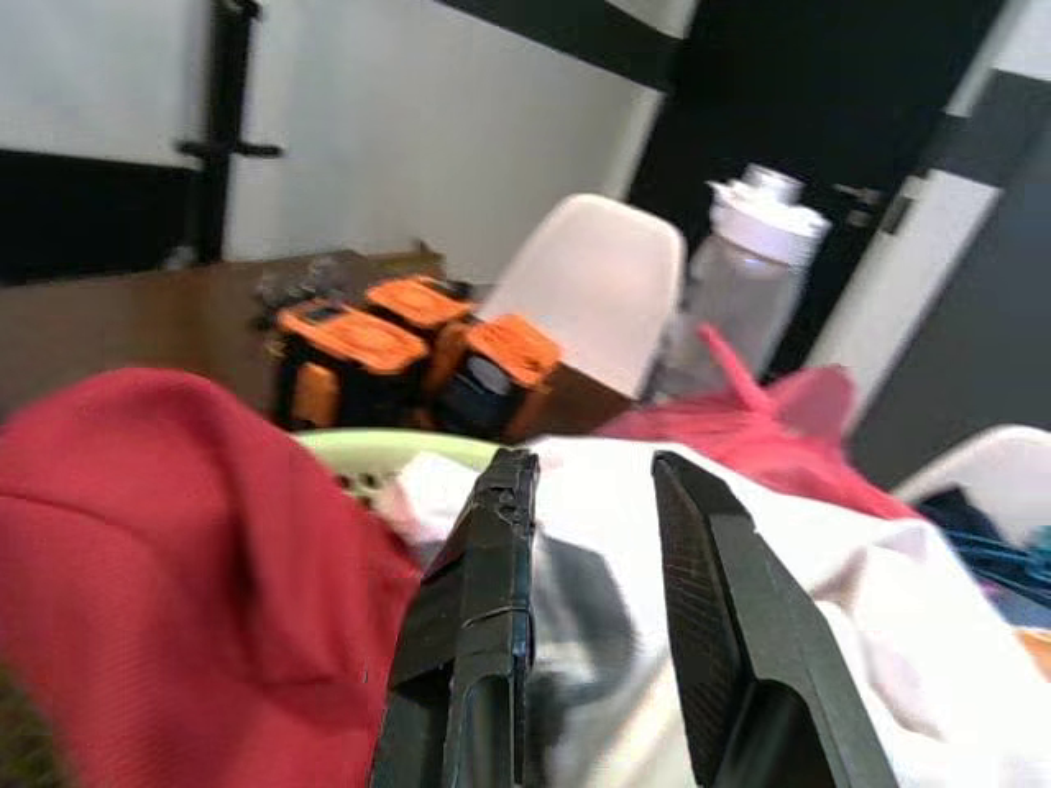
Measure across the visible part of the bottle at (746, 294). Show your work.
True size ≈ 7.4 cm
Opposite edges: (687, 277), (794, 309)
Size in pixels = sqrt((794 - 687)^2 + (309 - 277)^2) = 112 px
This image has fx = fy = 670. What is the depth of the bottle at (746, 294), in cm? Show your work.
Distance = focal length * true size / size in pixels = 670 * 7.4 / 112 = 44.3 cm
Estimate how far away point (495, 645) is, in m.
0.069
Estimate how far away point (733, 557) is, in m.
0.079
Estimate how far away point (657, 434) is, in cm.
40.0
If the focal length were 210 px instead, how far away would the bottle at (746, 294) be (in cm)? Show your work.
Distance = focal length * true size / size in pixels = 210 * 7.4 / 112 = 13.9 cm
